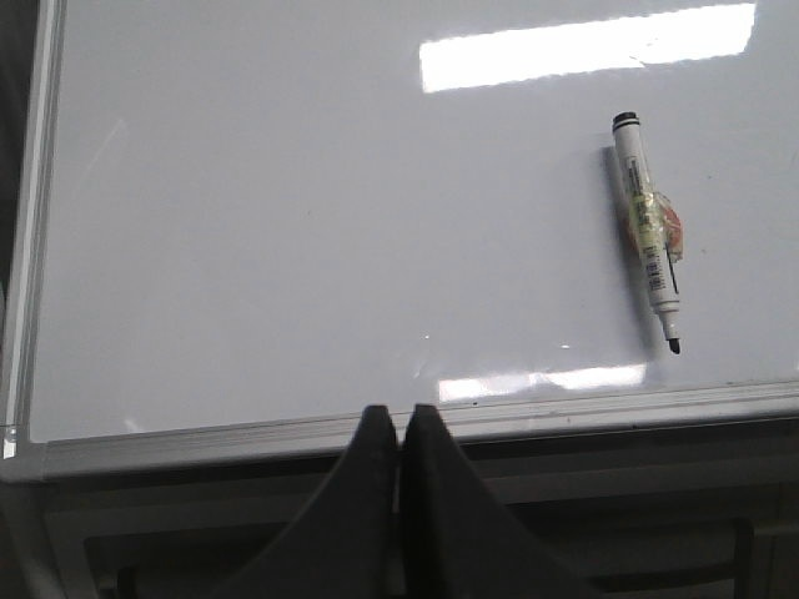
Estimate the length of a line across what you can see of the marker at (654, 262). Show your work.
True span ≈ 13.7 cm
Edge pixels: (626, 112), (672, 352)
Span in the image = √((672 - 626)² + (352 - 112)²) = 244 px
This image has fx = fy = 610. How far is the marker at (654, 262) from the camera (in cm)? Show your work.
Distance = focal length × true span / span in the image = 610 × 13.7 / 244 = 34.2 cm
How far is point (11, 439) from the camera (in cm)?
32.9
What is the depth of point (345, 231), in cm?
36.5
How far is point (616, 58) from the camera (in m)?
0.393
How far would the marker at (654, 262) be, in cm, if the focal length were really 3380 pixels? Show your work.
Distance = focal length × true span / span in the image = 3380 × 13.7 / 244 = 189.8 cm
